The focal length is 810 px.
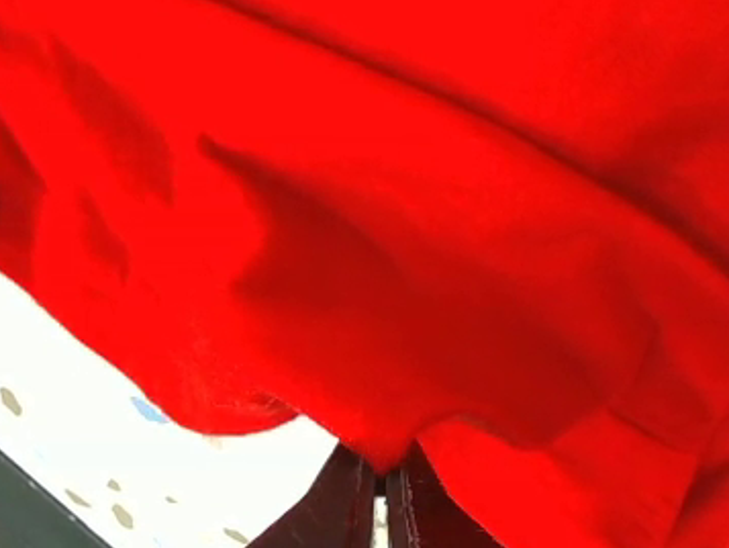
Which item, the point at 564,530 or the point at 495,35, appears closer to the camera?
the point at 495,35

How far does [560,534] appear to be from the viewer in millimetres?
189

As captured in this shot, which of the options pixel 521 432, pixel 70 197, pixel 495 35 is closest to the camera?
pixel 495 35

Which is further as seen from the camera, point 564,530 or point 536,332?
point 564,530

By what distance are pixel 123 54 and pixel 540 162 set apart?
9.6 centimetres

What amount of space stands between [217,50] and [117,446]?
19.9cm

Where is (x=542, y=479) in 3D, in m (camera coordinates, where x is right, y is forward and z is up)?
(0.042, 0.185, -0.048)

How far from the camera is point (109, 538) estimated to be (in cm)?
37.6

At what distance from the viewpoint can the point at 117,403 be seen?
303mm

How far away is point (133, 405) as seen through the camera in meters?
0.298

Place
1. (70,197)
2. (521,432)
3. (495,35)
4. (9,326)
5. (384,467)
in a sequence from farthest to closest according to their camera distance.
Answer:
(9,326) → (70,197) → (521,432) → (495,35) → (384,467)

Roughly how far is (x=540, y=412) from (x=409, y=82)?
7.3 cm

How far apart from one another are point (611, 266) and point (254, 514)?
187 mm

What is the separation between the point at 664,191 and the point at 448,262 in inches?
1.77

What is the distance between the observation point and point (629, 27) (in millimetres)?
136

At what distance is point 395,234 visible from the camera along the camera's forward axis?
0.559ft

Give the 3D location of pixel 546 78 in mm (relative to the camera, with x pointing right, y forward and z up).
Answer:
(33, 148, 35)

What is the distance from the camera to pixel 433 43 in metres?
0.156

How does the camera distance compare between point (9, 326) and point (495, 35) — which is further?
point (9, 326)

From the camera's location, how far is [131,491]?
33.5 cm

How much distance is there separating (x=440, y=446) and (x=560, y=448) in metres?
0.031

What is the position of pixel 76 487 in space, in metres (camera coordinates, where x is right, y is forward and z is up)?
(-0.133, 0.366, -0.098)

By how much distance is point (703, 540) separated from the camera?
174mm
